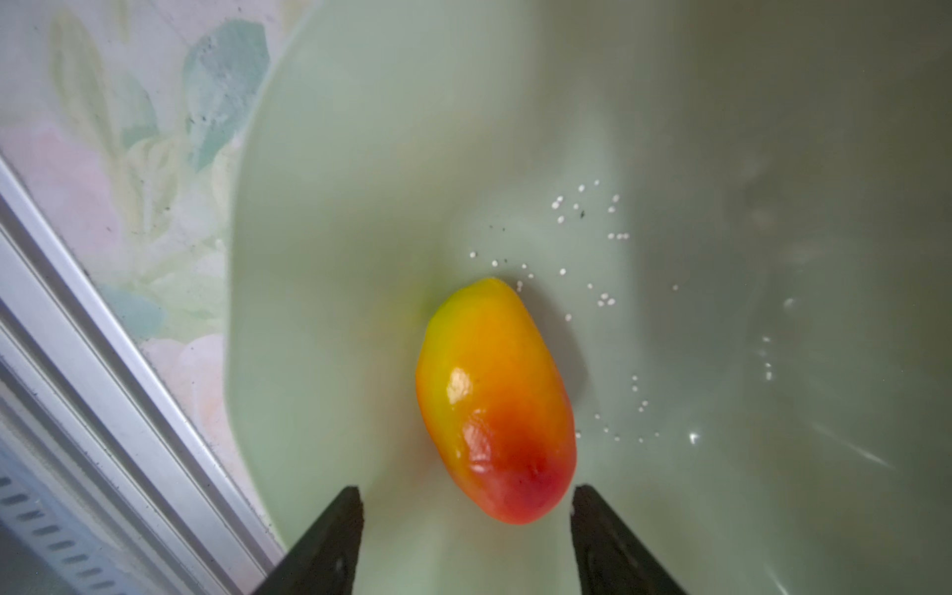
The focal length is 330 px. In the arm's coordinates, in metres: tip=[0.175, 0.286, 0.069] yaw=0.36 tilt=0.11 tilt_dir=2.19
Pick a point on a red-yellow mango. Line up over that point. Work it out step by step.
Red-yellow mango: pixel (494, 402)
Going straight down, the gripper lands at: (466, 392)
Error right in the image ≈ 0.009 m
Error up in the image ≈ 0.024 m, ignoring height (the point only appears below the landing spot because of the viewpoint)
Image right, in the arm's axes = (cos(yaw), sin(yaw)) = (cos(0.36), sin(0.36)) = (0.936, 0.352)
Image up, in the arm's axes = (-sin(yaw), cos(yaw)) = (-0.352, 0.936)
Move = error right × image right + error up × image up = 0.009 × (0.936, 0.352) + 0.024 × (-0.352, 0.936) = (0.000, 0.026) m
Goal = tip + move = (0.175, 0.286) + (0.000, 0.026) = (0.175, 0.312) m
Distance to move = √(0.000² + 0.026²) = 0.026 m
Already lined up (within 0.02 m)? 0.026 ≥ 0.02, so no
